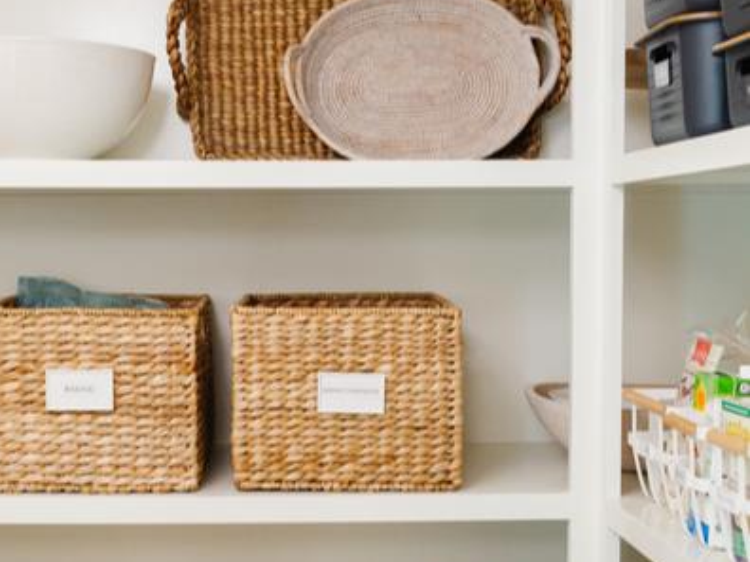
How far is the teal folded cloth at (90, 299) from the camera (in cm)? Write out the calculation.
Edges: (14, 300), (164, 301)
Actual size ≈ 19.5 cm
Apparent size = √((164 − 14)² + (301 − 300)²) = 150 px
Focal length ≈ 1360 px
Distance from the camera = focal length × actual size / apparent size = 1360 × 19.5 / 150 = 176.8 cm
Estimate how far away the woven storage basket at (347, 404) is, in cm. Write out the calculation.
Edges: (230, 392), (463, 392)
Actual size ≈ 27.9 cm
Apparent size = 463 − 230 = 233 px
Distance from the camera = focal length × actual size / apparent size = 1360 × 27.9 / 233 = 162.8 cm
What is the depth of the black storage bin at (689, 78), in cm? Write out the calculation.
Edges: (678, 17), (694, 137)
Actual size ≈ 12.2 cm
Apparent size = √((694 − 678)² + (137 − 17)²) = 121 px
Distance from the camera = focal length × actual size / apparent size = 1360 × 12.2 / 121 = 137.1 cm
